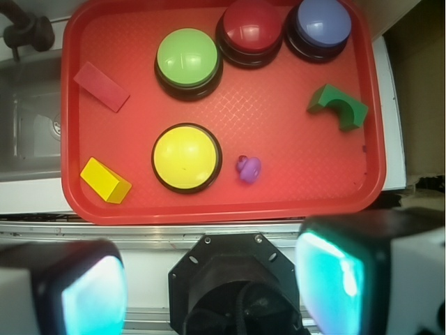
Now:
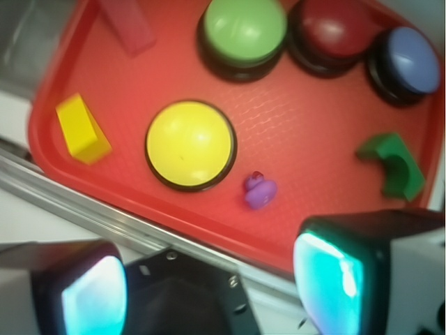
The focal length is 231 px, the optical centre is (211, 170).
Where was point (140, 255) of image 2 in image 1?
[186, 251]
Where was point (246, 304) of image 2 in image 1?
[276, 251]
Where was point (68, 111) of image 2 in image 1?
[90, 172]
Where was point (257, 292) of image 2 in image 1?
[280, 242]
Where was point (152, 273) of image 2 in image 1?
[199, 259]
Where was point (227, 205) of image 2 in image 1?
[231, 189]
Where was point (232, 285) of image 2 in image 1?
[259, 241]
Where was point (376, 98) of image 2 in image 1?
[306, 62]
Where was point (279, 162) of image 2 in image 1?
[255, 141]
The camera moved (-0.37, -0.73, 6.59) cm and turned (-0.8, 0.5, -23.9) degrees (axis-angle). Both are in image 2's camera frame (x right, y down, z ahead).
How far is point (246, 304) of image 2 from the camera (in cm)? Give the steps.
Match in image 1: (276, 251)
Lens distortion: small
With the camera's turn undone = (276, 251) rotated by (0.8, -0.5, 23.9) degrees = (236, 266)
Disparity in y = 266 − 304 = -38 px
Pixels from centre = 266 − 170 = 96 px
Depth = (focal length × move down − pixels from centre × move ahead) ÷ disparity = (231 × (-0.73) − 96 × 6.59) ÷ (-38) = (-168.63 − 632.64) ÷ (-38) = -801.27 ÷ (-38) = 21.1 cm
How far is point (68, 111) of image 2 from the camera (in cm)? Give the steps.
Match in image 1: (90, 172)
Lens distortion: too large to triangulate
Estimated depth ≈ 21.1 cm
